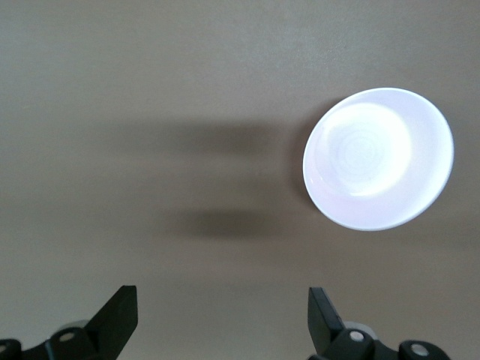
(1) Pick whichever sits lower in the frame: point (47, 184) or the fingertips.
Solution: In the frame, the fingertips appear lower than point (47, 184).
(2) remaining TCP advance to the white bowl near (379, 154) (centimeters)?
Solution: 12.7 centimeters forward.
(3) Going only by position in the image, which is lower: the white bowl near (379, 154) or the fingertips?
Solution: In the image, the fingertips appear lower than the white bowl near (379, 154).
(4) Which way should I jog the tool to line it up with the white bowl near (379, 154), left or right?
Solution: That's right.
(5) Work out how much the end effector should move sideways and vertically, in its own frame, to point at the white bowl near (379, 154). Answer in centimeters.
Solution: You'd move 14.4 centimeters right and 8.0 centimeters up.
